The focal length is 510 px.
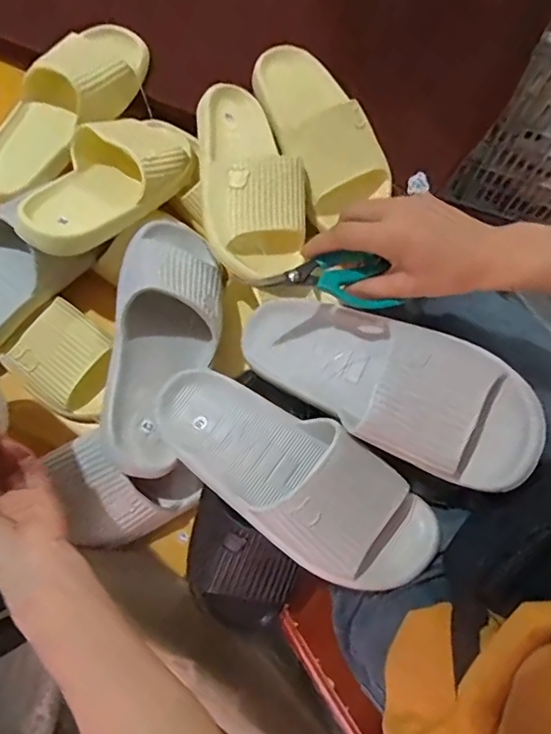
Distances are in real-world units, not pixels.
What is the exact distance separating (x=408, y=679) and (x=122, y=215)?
51.6cm

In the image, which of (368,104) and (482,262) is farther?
(368,104)

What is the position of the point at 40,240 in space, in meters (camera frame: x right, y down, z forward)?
(-0.228, -0.121, 0.494)

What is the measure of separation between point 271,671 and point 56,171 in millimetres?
624

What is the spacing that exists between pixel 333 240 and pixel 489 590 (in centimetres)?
31.3

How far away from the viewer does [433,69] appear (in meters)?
0.956

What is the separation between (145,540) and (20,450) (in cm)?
18.1

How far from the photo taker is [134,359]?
0.494 m

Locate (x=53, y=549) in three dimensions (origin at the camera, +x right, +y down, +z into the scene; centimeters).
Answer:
(-14.7, 12.2, 32.3)

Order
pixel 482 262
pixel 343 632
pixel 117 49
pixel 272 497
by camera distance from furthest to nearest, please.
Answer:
pixel 117 49
pixel 343 632
pixel 272 497
pixel 482 262

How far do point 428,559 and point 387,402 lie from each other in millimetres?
158

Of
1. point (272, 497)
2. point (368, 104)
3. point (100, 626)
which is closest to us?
point (100, 626)

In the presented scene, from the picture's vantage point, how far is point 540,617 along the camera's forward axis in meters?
0.335

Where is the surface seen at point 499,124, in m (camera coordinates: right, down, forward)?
(0.436, -0.468, 1.046)

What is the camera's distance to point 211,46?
1.153 meters

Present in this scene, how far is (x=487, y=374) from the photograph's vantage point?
16.51 inches

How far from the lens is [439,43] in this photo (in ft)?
2.965

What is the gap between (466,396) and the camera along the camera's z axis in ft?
1.357

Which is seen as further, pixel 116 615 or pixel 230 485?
pixel 230 485

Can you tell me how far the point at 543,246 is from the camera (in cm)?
37.7

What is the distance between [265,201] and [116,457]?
0.958 ft

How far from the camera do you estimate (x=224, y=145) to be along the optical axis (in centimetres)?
60.0

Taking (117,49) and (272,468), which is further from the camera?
(117,49)
